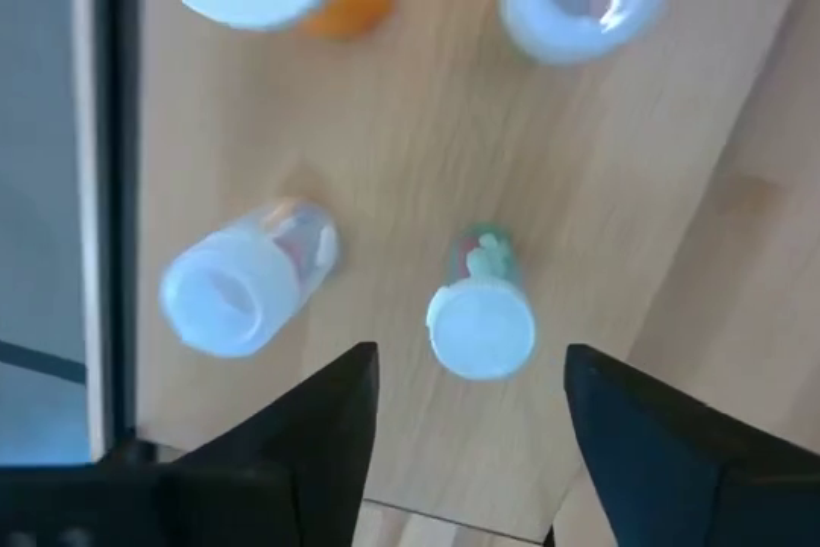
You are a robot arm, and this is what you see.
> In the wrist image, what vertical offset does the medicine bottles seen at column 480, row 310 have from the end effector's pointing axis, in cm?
0.6 up
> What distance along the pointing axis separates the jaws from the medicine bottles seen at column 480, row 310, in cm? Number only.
1.5
